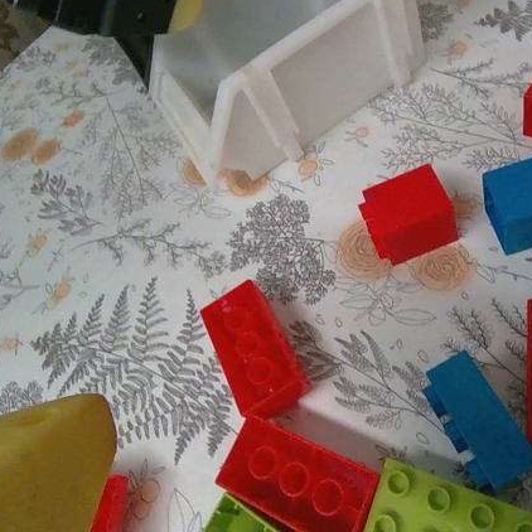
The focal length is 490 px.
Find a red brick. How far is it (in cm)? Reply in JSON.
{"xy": [254, 343], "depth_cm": 24.1}
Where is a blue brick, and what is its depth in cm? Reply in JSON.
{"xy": [480, 419], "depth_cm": 18.4}
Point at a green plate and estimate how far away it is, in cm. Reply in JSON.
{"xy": [462, 513], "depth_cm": 17.9}
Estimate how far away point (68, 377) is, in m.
0.29
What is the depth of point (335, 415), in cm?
23.1
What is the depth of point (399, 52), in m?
0.31
